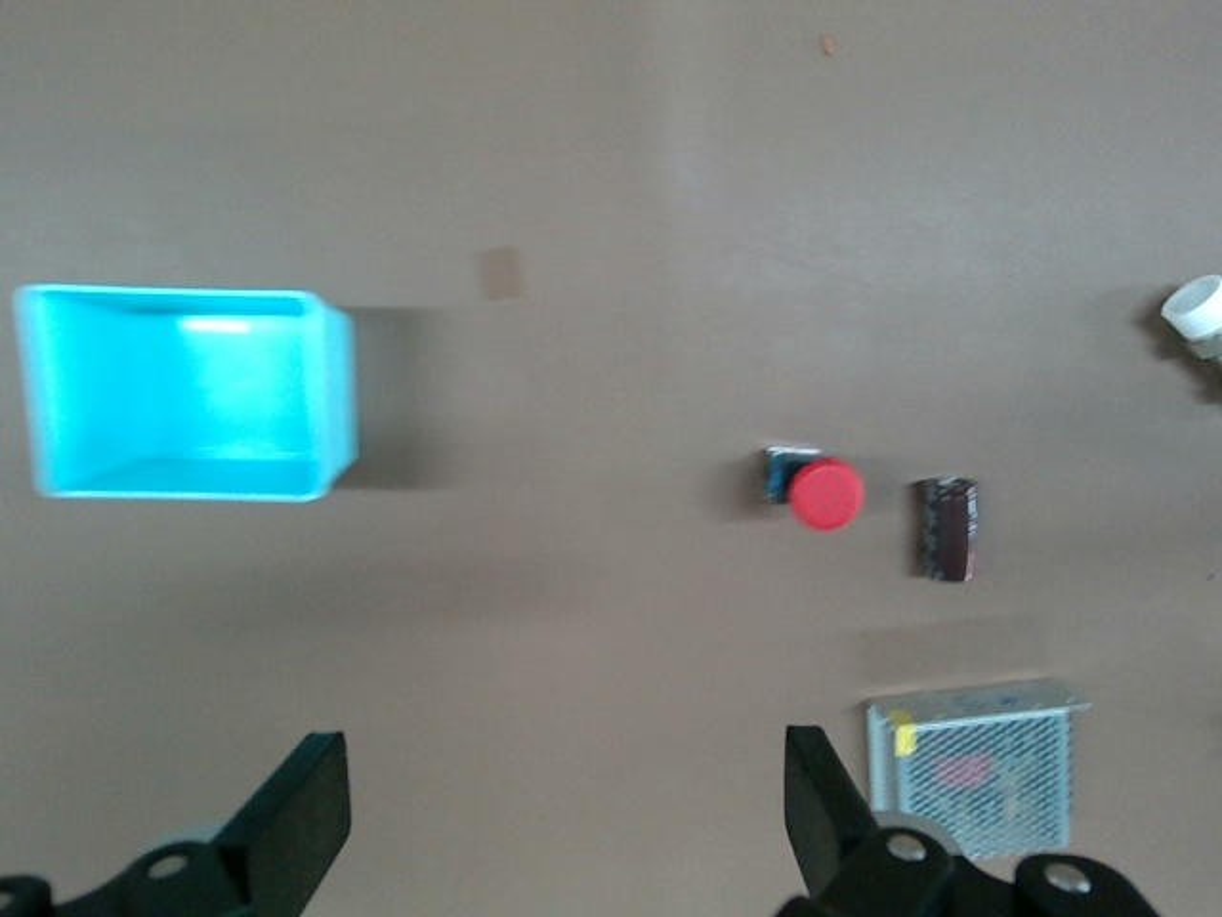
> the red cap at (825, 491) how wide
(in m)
0.038 m
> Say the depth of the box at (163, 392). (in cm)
44.3 cm
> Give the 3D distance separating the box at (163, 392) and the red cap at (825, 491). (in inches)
15.4 in
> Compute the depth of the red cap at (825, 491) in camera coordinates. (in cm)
38.8 cm
